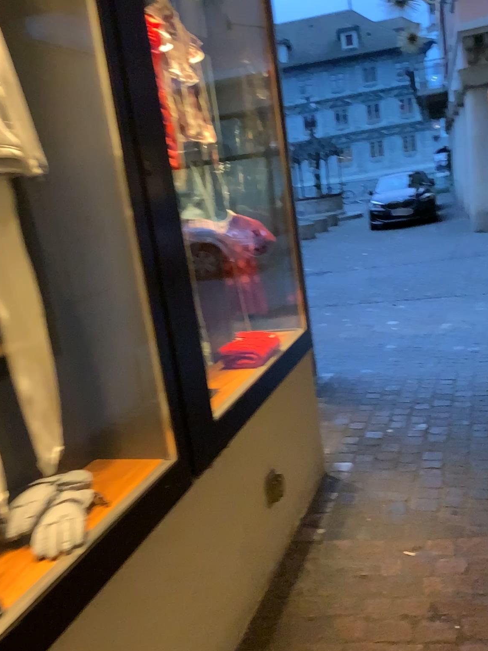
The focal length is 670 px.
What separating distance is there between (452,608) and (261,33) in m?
3.41

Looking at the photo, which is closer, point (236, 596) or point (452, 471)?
point (236, 596)

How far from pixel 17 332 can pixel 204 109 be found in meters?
1.38

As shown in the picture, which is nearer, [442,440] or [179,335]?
[179,335]

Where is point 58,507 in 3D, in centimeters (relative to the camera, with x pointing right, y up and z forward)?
(-40, -39, 143)

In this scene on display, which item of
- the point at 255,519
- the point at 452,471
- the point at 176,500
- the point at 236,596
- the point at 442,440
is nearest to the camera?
the point at 176,500

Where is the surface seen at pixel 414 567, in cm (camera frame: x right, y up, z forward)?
(57, -81, 225)

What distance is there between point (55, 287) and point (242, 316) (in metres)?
1.40

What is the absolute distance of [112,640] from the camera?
1.37m

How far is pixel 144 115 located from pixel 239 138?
239 centimetres

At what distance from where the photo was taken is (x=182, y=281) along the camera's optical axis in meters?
1.77

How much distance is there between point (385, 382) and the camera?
14.1 ft

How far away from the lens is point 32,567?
1257mm

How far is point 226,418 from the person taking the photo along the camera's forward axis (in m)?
1.98

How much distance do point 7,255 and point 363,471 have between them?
6.84 feet

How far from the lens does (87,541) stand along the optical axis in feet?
4.40

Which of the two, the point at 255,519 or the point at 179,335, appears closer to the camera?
the point at 179,335

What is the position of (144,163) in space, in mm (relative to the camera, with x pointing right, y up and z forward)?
(-251, 406, 1685)

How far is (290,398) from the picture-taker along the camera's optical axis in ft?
8.28

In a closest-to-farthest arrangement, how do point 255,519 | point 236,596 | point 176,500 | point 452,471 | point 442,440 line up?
point 176,500, point 236,596, point 255,519, point 452,471, point 442,440

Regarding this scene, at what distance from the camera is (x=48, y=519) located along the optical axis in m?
1.37

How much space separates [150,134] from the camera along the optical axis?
5.57ft

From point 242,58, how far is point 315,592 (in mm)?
2966
